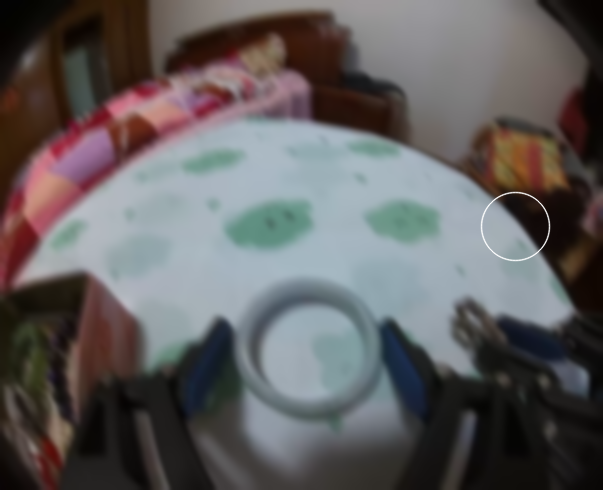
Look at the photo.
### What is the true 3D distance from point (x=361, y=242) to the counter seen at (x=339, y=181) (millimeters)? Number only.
72

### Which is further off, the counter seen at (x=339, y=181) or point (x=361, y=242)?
counter seen at (x=339, y=181)

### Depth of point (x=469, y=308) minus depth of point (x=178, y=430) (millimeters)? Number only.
64

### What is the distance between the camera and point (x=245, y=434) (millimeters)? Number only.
84

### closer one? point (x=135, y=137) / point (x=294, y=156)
point (x=294, y=156)

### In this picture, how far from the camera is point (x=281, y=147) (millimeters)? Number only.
234

